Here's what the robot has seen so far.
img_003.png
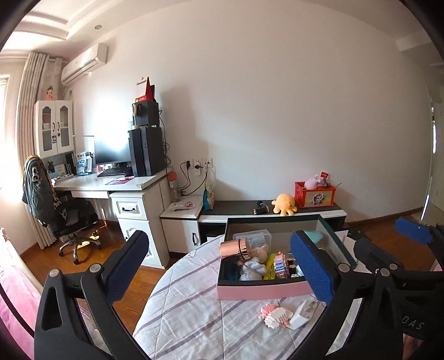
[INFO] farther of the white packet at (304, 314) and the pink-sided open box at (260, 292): pink-sided open box
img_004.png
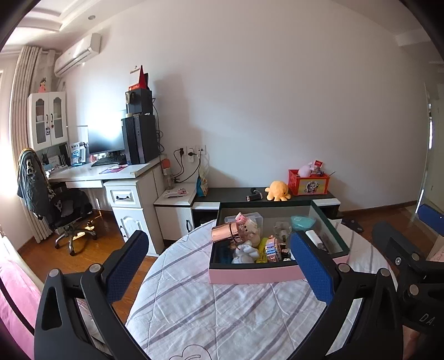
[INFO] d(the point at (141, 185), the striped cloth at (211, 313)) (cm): 101.5
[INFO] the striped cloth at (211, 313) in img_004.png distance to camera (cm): 22.0
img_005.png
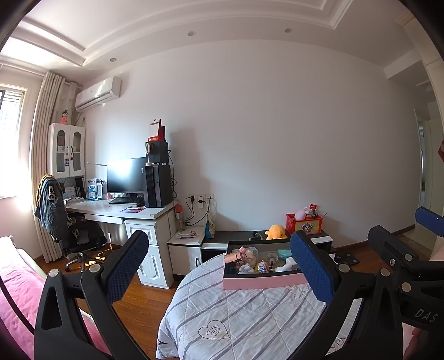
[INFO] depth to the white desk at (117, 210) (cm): 134.3
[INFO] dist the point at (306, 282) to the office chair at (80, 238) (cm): 190.1
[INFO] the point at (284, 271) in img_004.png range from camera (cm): 26.1
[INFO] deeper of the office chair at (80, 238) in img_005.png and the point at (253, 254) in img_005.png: office chair at (80, 238) in img_005.png
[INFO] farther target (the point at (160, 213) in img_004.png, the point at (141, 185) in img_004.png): point at (160, 213) in img_004.png
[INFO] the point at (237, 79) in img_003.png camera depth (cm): 125.8
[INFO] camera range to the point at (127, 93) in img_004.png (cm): 103.8
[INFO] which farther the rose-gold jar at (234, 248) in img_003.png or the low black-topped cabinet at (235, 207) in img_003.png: low black-topped cabinet
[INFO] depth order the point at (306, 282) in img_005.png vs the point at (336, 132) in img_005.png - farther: point at (336, 132) in img_005.png
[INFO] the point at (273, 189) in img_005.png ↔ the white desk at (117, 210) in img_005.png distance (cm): 149.6
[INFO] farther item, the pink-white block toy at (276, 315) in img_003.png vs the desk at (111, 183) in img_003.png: desk
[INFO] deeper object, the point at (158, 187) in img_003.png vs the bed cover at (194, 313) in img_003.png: point at (158, 187) in img_003.png
